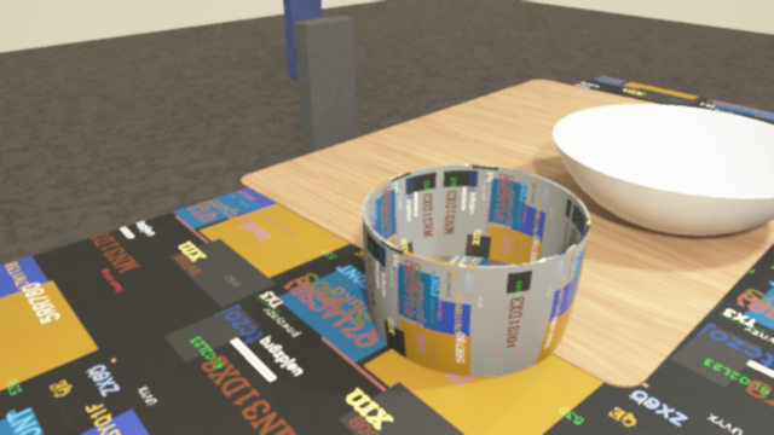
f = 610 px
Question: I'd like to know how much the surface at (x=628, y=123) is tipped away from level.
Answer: about 60°

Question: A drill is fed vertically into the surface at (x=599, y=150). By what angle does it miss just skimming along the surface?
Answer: about 41°

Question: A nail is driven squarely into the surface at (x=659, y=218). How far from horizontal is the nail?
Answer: about 40°

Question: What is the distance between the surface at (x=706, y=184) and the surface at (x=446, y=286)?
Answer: about 11.6 in

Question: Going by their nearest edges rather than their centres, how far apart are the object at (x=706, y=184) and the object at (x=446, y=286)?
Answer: about 2.2 in

